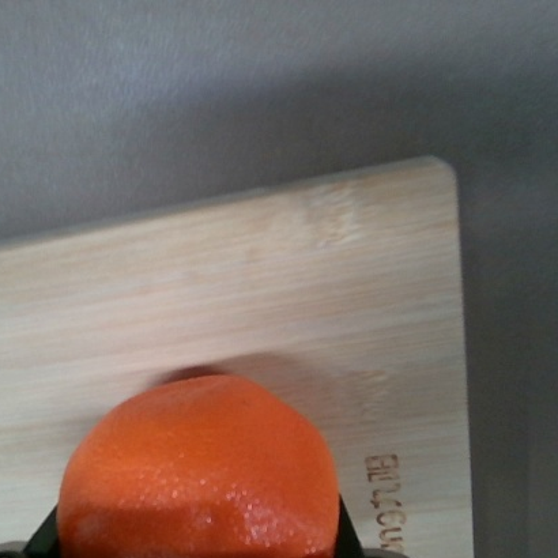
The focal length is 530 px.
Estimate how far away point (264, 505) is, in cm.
11.4
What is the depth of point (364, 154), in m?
0.14
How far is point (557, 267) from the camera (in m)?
0.15
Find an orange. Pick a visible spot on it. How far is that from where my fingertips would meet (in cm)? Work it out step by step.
Where the fingertips would meet: pixel (203, 532), depth ≈ 16.4 cm
Orange: pixel (198, 506), depth ≈ 11.4 cm
Forward = object depth - fingertip depth = 11.4 - 16.4 = -5.0 cm
Right of the fingertips ≈ 0.2 cm
Down from the fingertips ≈ -2.5 cm
Straight-line distance = √(forward² + right² + down²) = √((-5.0)² + 0.2² + (-2.5)²) = 5.6 cm
